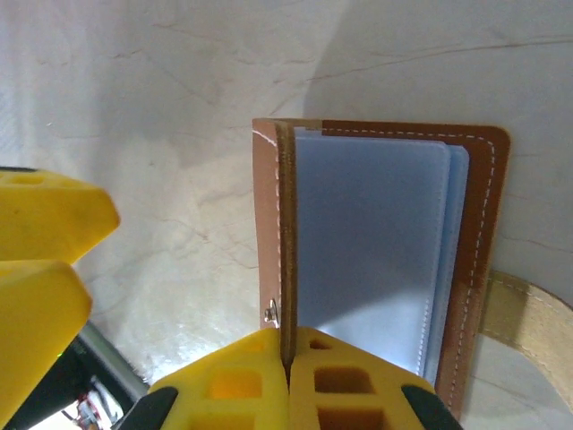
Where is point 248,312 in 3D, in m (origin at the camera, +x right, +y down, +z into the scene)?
(-0.017, 0.048, 0.178)

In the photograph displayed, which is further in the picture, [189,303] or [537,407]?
[189,303]

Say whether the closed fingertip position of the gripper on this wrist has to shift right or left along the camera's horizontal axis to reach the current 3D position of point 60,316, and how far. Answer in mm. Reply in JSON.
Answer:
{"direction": "left", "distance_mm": 49}

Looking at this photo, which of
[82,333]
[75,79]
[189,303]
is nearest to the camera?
[189,303]

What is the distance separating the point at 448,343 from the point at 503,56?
0.087 m

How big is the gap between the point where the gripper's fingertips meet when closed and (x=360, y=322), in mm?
44

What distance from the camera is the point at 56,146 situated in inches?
10.86

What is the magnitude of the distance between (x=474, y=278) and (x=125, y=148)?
197 millimetres

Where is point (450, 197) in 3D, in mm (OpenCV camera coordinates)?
(50, -6, 104)

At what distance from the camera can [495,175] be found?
0.317ft

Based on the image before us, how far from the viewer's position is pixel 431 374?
0.397ft

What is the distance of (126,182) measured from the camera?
0.222m

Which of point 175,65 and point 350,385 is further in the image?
point 175,65

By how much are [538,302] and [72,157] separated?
0.292 m

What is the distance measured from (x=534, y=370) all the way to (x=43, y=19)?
1.083ft

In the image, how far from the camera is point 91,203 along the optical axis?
0.124m

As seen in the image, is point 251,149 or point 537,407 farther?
point 251,149

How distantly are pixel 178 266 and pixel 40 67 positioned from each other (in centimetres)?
19.3

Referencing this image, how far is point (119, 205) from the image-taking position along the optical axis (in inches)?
9.25

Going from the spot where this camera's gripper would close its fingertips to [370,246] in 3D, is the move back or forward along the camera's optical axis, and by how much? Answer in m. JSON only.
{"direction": "forward", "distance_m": 0.025}

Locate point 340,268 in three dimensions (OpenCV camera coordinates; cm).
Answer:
(2.1, 1.8, 12.5)

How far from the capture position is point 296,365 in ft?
0.229

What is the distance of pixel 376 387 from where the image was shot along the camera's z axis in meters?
0.063

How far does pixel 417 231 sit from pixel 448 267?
0.048ft

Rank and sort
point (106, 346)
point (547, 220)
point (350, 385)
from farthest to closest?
point (106, 346)
point (547, 220)
point (350, 385)

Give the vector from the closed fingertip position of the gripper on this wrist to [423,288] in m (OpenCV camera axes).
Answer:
(0.044, -0.012, 0.020)

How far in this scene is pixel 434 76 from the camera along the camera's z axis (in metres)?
0.101
